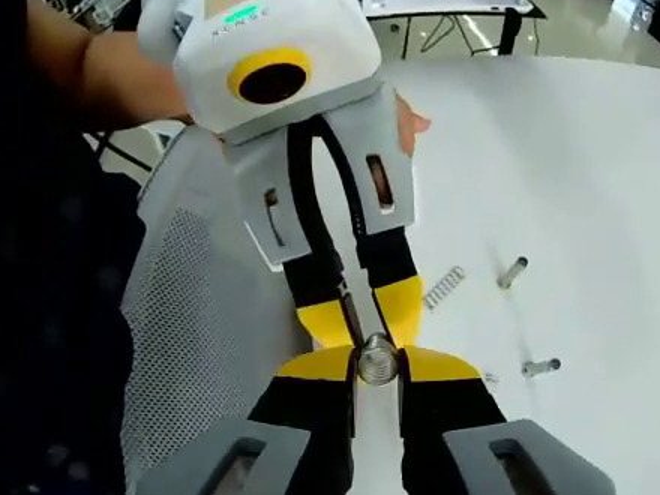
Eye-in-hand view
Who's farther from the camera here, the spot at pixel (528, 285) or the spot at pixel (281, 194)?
the spot at pixel (528, 285)
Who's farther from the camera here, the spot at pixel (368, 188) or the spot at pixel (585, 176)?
the spot at pixel (585, 176)
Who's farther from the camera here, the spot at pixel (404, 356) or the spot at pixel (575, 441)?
the spot at pixel (575, 441)
